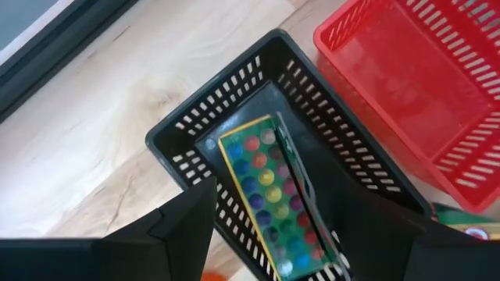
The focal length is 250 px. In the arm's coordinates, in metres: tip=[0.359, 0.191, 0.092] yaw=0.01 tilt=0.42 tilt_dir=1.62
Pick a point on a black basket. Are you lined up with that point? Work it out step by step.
Black basket: at (234, 117)
Going straight down, the gripper lands at: (272, 183)
Error right in the picture ≈ -0.027 m
Error up in the picture ≈ 0.047 m
Picture right, in the arm's axes = (cos(yaw), sin(yaw)) = (cos(0.01), sin(0.01)) = (1.000, 0.010)
Picture up, in the arm's axes = (-sin(yaw), cos(yaw)) = (-0.010, 1.000)
Move = error right × picture right + error up × picture up = -0.027 × (1.000, 0.010) + 0.047 × (-0.010, 1.000) = (-0.027, 0.047) m
Goal = tip + move = (0.359, 0.191) + (-0.027, 0.047) = (0.332, 0.238) m
Length of the move = √((-0.027)² + 0.047²) = 0.054 m
Lined up (within 0.02 m)? 0.054 ≥ 0.02, so no
